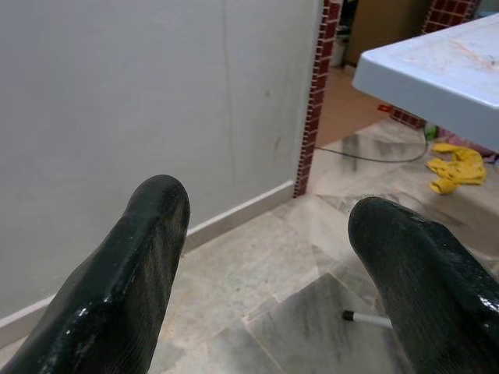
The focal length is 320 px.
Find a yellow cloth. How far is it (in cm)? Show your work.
Position in the image: (457, 167)
Opposite edges: (431, 170), (482, 159)
Apparent size = √((482 − 431)² + (170 − 159)²) = 52 px
Real size ≈ 23.6 cm
Depth = focal length × real size ÷ apparent size = 320 × 23.6 ÷ 52 = 145.2 cm
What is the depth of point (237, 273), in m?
1.025
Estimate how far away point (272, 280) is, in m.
1.010
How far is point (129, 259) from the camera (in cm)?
6.2
